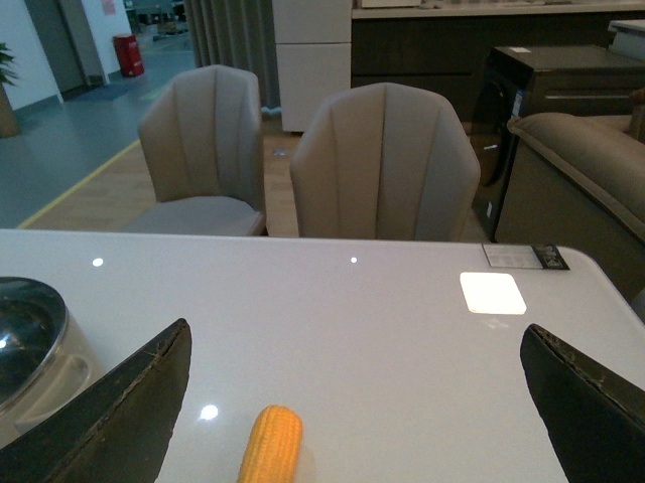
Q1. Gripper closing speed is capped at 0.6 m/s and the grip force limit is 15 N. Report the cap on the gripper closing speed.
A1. 0.6 m/s

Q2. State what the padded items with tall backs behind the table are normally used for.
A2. Sitting on

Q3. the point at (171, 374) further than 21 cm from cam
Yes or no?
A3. No

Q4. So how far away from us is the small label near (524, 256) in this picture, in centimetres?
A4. 75.6 cm

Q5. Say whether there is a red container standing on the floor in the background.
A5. Yes, a red container stands on the floor at the upper left.

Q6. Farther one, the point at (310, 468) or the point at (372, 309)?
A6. The point at (372, 309)

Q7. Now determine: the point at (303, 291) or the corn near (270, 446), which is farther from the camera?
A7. The point at (303, 291)

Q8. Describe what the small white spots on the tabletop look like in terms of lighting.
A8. Bright reflections of overhead lights

